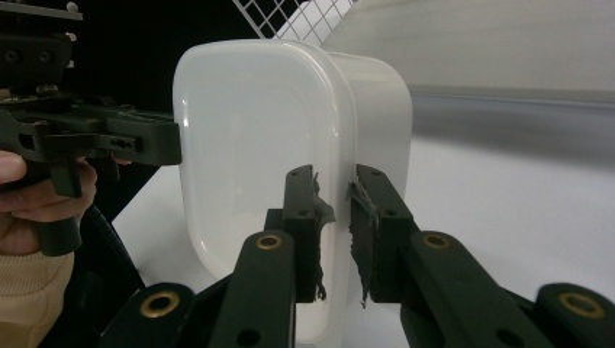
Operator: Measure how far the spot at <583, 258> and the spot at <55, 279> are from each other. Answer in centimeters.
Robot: about 36.7 cm
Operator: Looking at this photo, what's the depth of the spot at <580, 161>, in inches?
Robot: about 7.2 in
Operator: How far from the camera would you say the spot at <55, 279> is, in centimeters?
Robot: about 26.1 cm
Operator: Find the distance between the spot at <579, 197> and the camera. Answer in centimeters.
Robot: about 17.3 cm
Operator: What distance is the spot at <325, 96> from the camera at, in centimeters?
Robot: about 9.4 cm
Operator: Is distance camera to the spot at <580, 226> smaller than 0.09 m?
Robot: no
